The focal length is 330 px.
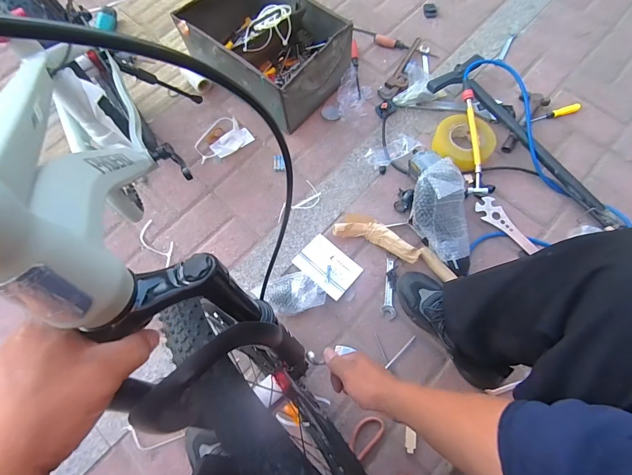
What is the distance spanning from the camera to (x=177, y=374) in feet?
0.917

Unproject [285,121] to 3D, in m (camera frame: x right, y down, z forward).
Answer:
(-0.080, -0.308, 0.879)

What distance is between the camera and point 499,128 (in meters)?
0.864

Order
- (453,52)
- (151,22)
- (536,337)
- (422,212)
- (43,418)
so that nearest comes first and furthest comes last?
(43,418) < (536,337) < (422,212) < (453,52) < (151,22)

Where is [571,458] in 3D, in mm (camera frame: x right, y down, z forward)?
(199, 171, 257)

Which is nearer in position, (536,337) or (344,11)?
(536,337)

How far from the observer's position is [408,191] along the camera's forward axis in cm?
80.6

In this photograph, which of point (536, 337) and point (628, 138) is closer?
point (536, 337)

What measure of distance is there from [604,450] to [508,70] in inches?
36.21

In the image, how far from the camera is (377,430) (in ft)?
2.266

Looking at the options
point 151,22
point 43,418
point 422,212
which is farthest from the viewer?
point 151,22

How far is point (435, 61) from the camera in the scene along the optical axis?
97.4cm

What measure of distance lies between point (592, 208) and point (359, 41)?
0.772 metres

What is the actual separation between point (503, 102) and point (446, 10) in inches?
14.84

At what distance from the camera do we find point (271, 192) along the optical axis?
880mm

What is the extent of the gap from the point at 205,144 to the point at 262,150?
0.162 metres

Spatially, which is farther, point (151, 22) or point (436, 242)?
point (151, 22)

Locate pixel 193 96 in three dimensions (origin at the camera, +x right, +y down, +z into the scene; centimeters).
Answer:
(-34.8, -40.1, 94.7)

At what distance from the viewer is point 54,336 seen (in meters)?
0.228

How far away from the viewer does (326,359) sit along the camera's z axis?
523 millimetres

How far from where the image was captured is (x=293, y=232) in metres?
0.846

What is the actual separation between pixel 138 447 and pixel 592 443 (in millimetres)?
788

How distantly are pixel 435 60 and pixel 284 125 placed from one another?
0.504 m
